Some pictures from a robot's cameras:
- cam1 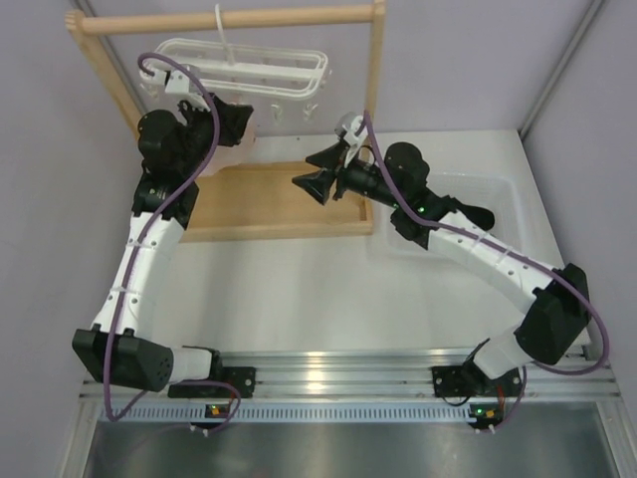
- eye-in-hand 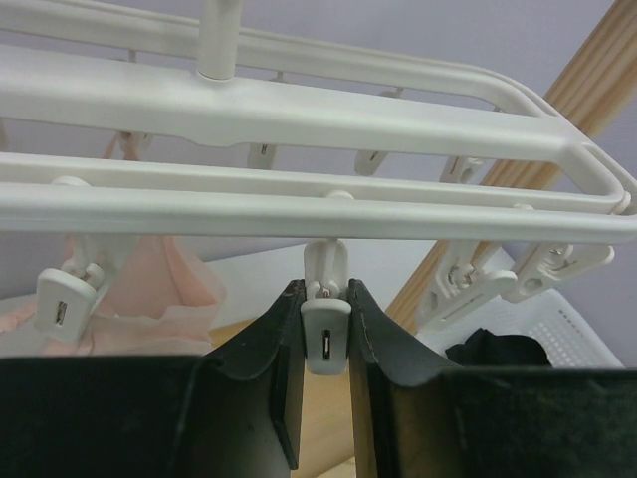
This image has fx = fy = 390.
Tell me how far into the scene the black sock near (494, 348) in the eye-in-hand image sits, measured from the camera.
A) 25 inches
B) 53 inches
A) 25 inches
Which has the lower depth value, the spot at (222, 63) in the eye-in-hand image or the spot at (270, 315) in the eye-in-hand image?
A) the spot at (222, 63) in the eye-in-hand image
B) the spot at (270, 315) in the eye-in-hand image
B) the spot at (270, 315) in the eye-in-hand image
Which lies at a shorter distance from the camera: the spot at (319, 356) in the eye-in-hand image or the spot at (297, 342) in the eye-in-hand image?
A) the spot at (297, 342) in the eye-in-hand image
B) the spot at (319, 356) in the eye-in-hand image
A) the spot at (297, 342) in the eye-in-hand image
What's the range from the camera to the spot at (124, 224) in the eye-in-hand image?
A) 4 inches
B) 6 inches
A) 4 inches
